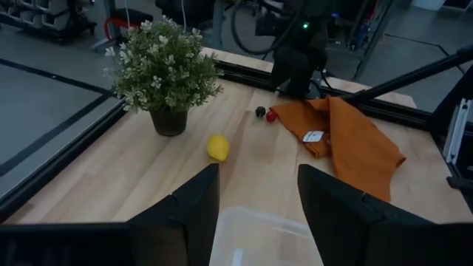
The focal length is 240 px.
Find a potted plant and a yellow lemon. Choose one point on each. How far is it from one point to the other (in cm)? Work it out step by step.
Potted plant: pixel (165, 76), depth ~ 37.9 cm
Yellow lemon: pixel (217, 144), depth ~ 45.9 cm
Gap across the image ~ 13.5 cm
Depth gap = 45.9 - 37.9 = 8.0 cm
Total distance = sqrt(gap across the image**2 + depth gap**2) = sqrt(13.5**2 + 8.0**2) = 15.7 cm
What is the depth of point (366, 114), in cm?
65.4
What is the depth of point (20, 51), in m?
2.40
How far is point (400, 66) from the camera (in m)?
3.11
